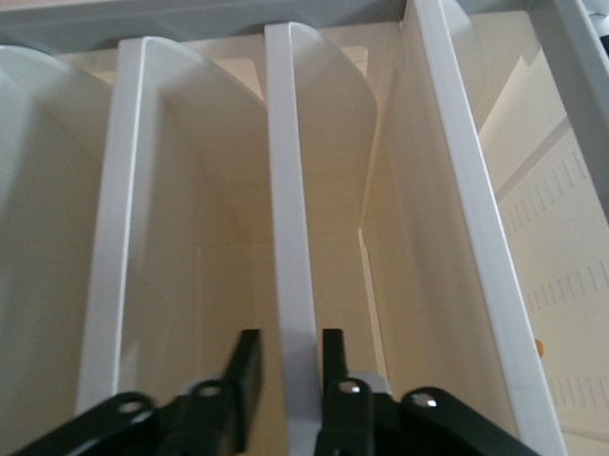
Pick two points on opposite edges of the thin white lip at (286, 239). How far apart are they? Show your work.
Physical span ≈ 1.2 cm
Opposite edges: (273, 241), (307, 238)
Apparent span = √((307 - 273)² + (241 - 238)²) = 34 px
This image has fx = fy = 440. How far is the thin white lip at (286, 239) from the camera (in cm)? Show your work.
Distance from the camera = focal length · physical span / apparent span = 440 · 1.2 / 34 = 15.5 cm
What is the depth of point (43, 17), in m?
0.20
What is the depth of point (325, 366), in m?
0.13
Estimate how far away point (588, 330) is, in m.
0.20
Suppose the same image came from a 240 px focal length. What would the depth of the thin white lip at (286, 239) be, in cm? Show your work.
Distance from the camera = focal length · physical span / apparent span = 240 · 1.2 / 34 = 8.5 cm
